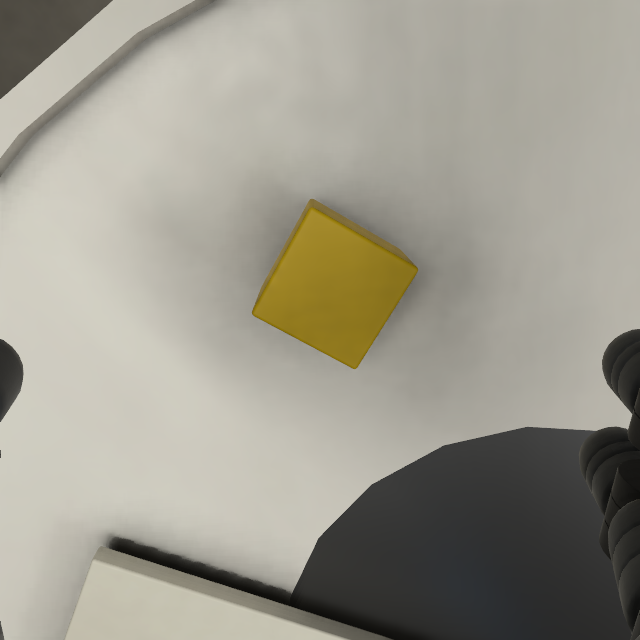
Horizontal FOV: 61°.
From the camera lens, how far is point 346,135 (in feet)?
1.00

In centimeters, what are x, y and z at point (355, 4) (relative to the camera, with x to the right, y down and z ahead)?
(1.9, -16.7, 28.6)

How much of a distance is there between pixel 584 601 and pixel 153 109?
448mm

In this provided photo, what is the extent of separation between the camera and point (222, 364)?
1.130ft

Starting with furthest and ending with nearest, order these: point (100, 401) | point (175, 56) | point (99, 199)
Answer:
point (100, 401), point (99, 199), point (175, 56)

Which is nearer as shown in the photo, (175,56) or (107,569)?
(175,56)

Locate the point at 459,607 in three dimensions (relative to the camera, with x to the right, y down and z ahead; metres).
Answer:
(0.104, 0.214, 0.403)

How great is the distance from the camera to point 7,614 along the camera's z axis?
0.40 meters

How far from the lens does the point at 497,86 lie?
299 mm

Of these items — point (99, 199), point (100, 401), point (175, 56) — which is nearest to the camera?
point (175, 56)

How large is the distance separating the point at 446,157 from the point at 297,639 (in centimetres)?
33.0

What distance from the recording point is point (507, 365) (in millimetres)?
347

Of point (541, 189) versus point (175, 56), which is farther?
point (541, 189)

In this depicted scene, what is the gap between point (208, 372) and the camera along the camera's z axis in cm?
34.6

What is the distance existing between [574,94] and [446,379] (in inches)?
7.13

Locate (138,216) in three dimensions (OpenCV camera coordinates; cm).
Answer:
(-10.6, -6.1, 31.7)

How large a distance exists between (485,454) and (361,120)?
23.0 centimetres

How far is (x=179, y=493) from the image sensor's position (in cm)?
37.1

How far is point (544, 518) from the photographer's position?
1.251 ft

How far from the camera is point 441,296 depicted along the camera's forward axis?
0.33 metres

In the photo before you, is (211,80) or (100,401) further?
(100,401)

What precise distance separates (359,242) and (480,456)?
19.4 cm

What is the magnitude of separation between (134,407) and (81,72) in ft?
0.65
